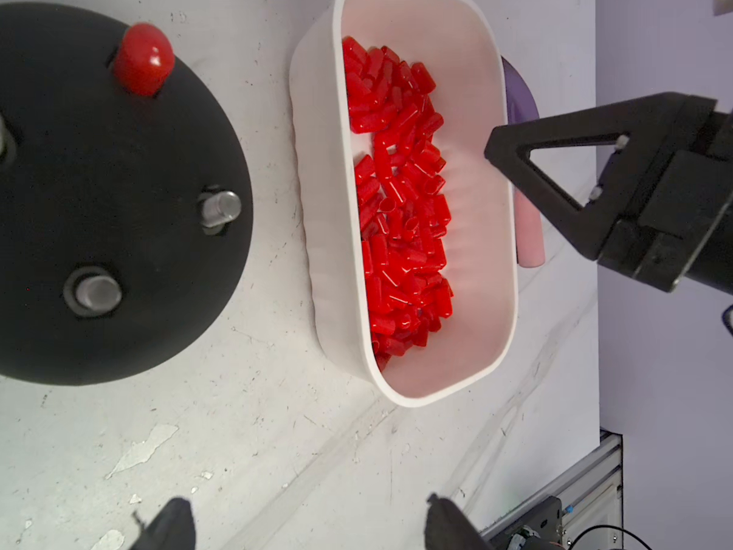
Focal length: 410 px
How far to the left or right of where the gripper is pointing is the white oblong plastic tray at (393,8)? Reply in plain English. It comes to 5.1 cm right.
Looking down the gripper's axis, how far ahead of the tips is the red cap? Reply in plain English. I'd say 5.0 cm.
How far is the red cap laterally from where the fingertips are? Reply in plain English. Something like 4.2 cm left.
Where is the white oblong plastic tray vertically relative to where my hand is pointing, in the wrist camera image? Reply in plain English. You need 12.2 cm up.
In the approach direction, what's the distance between the fingertips and the white oblong plastic tray? Reply in plain English. Roughly 25.8 cm.
